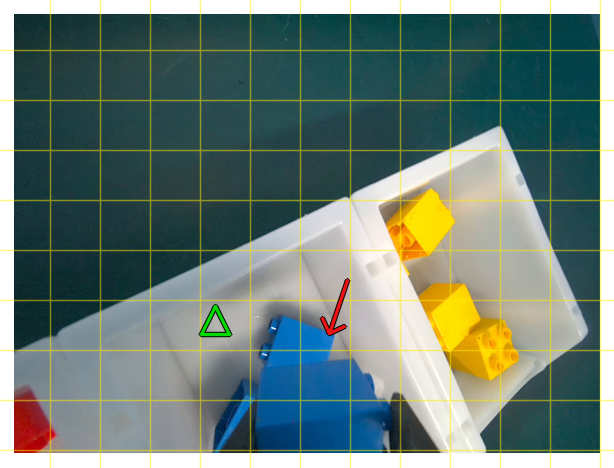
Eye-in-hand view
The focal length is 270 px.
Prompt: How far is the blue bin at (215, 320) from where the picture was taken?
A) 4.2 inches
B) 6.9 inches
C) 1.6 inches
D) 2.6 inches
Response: B

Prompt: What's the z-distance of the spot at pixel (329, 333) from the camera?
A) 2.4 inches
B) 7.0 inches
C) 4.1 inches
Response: B

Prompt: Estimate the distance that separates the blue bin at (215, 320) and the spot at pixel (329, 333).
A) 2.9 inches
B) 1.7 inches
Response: A

